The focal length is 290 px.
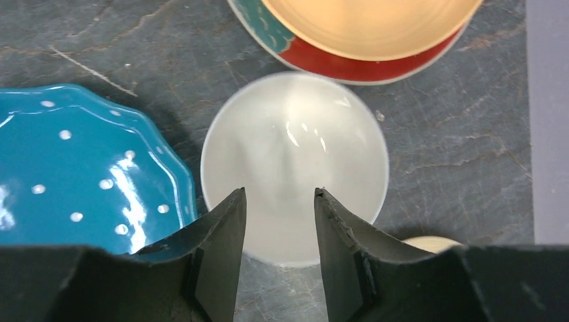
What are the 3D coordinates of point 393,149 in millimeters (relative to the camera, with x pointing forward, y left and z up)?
(255, -97, 11)

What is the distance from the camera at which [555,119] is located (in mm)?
273

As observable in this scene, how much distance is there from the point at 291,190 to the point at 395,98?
127 mm

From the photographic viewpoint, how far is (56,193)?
0.702ft

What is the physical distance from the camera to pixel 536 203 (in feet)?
0.919

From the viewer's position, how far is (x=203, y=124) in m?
0.232

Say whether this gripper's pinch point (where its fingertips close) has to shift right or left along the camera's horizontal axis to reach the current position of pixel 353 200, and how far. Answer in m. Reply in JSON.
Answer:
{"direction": "right", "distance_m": 0.051}

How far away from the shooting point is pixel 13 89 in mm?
192

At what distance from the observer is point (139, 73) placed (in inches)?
8.77

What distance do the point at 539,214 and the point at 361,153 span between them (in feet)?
0.727

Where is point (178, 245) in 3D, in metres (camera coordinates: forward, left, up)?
(0.077, 0.028, -0.022)

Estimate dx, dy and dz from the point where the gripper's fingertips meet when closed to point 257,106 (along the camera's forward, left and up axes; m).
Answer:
(0.038, 0.015, 0.052)

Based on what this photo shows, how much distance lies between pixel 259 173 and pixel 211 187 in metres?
0.035

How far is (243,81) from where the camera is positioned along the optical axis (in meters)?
0.233

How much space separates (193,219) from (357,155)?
0.128m

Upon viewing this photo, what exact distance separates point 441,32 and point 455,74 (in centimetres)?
6.0

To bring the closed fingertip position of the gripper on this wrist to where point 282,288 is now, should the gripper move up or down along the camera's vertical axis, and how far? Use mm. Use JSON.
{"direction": "down", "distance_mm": 95}

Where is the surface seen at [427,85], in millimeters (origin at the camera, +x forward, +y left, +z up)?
(254, -127, 67)

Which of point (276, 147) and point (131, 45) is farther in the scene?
point (131, 45)

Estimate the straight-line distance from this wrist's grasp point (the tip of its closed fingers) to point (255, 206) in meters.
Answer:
0.047

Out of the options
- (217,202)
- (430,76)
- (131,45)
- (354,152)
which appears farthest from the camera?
(430,76)

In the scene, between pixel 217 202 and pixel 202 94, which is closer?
pixel 217 202

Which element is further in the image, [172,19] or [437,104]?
[437,104]

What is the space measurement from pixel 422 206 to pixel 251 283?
16.8 cm

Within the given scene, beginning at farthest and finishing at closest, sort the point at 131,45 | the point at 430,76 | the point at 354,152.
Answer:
the point at 430,76 > the point at 131,45 > the point at 354,152

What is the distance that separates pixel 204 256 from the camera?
6.9 centimetres

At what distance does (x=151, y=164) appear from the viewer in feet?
0.721
